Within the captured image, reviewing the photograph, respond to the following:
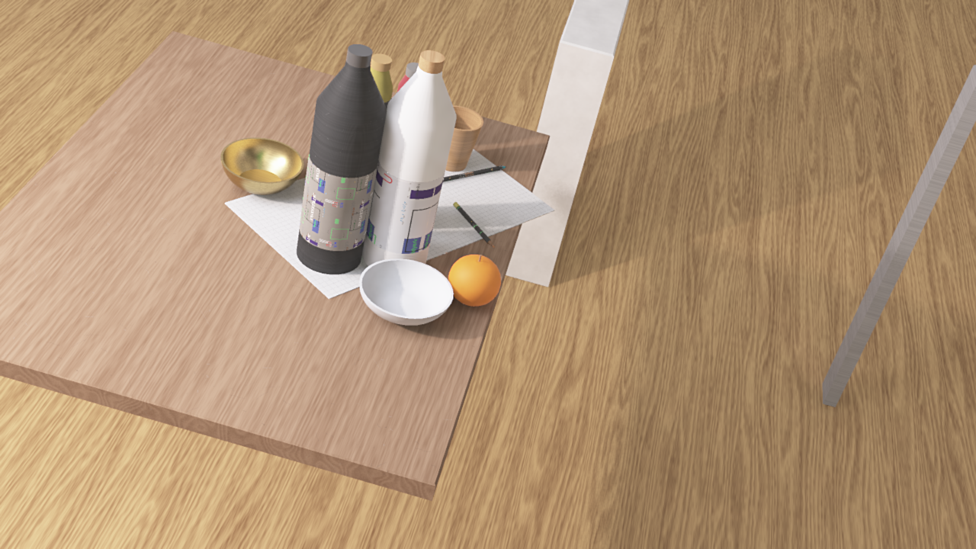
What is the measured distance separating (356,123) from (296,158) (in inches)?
11.84

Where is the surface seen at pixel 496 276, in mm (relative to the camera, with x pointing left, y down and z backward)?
(-11, 2, -1683)

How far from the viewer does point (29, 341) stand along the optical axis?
4.898 feet

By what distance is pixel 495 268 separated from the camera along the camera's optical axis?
168.6 cm

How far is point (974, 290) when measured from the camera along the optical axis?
11.973ft

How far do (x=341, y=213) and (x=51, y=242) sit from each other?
0.37m

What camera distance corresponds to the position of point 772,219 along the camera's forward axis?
12.267ft

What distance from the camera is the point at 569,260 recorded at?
337.3 centimetres

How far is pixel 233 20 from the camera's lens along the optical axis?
4.05 metres

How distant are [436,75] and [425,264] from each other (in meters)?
0.26

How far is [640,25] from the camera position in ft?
15.15

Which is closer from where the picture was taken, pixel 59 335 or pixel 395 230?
pixel 59 335

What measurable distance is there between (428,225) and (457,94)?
7.590ft

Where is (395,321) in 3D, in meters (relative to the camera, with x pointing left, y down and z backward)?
(0.117, 0.059, -1.618)

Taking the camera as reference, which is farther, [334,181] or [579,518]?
[579,518]

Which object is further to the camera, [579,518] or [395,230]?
[579,518]

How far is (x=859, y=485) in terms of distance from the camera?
290.1cm
